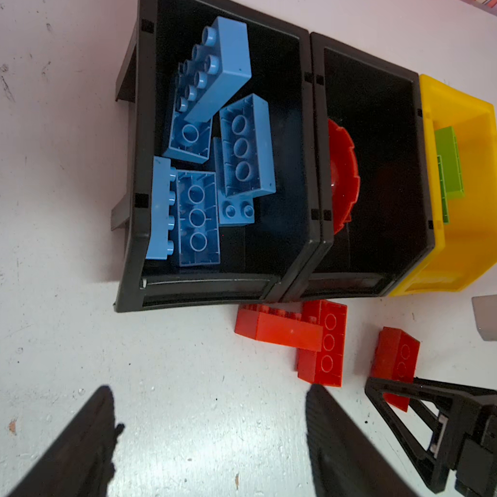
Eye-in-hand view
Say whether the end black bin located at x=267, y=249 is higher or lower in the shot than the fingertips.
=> Higher
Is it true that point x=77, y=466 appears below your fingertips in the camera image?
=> Yes
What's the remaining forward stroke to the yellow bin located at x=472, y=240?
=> 236 millimeters
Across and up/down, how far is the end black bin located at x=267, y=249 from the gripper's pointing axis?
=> Right by 44 millimeters and down by 39 millimeters
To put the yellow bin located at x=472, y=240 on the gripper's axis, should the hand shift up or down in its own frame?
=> Down
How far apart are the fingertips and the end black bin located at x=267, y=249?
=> 156 millimeters
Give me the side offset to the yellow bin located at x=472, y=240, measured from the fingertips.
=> Right by 281 millimeters
